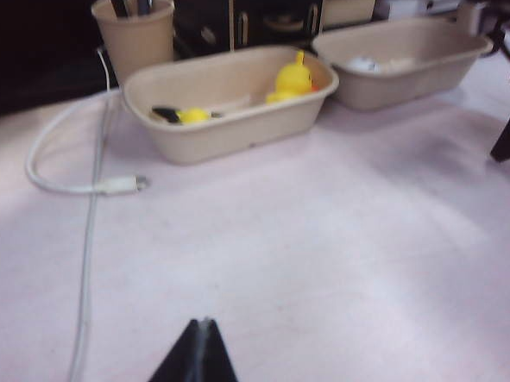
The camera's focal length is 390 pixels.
- alignment offset from the tool axis to the beige pen cup: left 8.7 cm / up 1.5 cm
- the beige pen cup forward separation from the fingertips along the approach axis: 30.1 cm
- approach-axis distance from the fingertips to the yellow duck-like doll: 29.1 cm
- the yellow duck-like doll offset from gripper (L/R): right 5.3 cm
